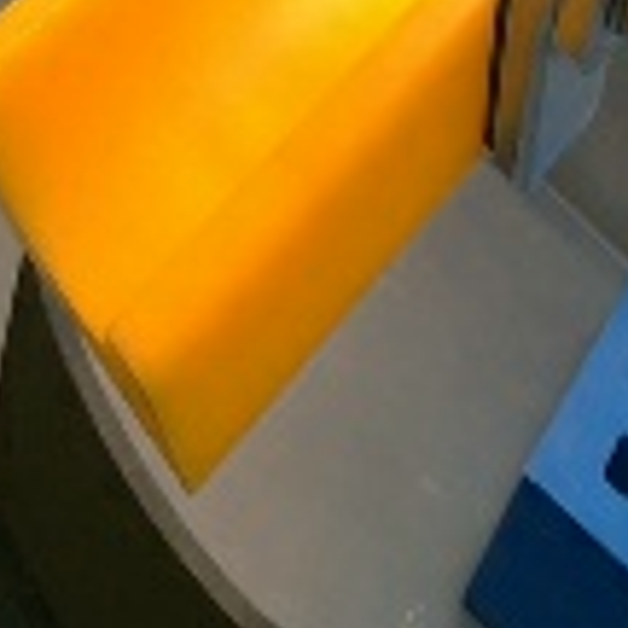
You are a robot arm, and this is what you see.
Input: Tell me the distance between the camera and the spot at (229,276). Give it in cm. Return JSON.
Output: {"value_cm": 11.2}
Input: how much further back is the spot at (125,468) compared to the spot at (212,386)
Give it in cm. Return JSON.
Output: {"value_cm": 11.4}
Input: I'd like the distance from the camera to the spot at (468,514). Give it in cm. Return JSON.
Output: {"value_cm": 36.2}
